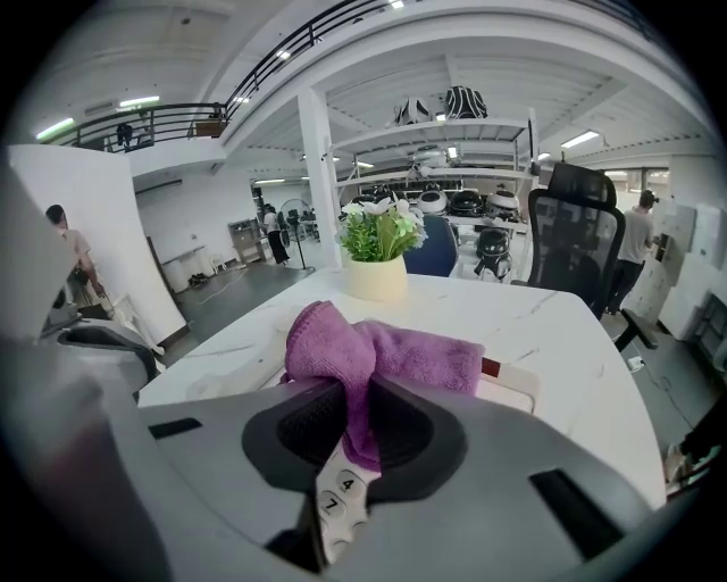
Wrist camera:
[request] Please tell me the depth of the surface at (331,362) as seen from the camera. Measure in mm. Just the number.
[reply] 93
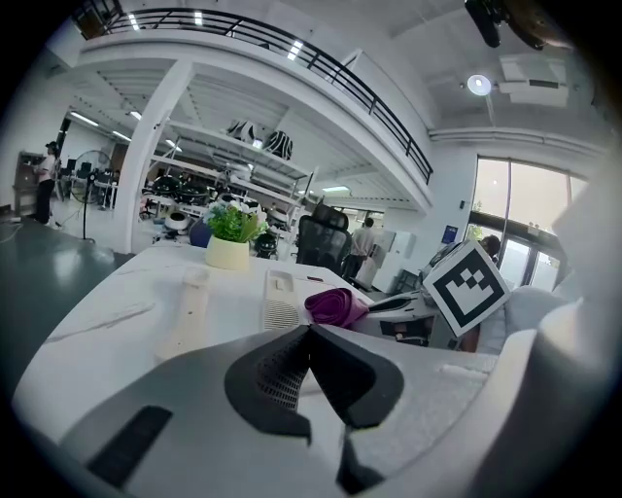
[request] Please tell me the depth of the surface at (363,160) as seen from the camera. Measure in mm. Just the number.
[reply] 2617
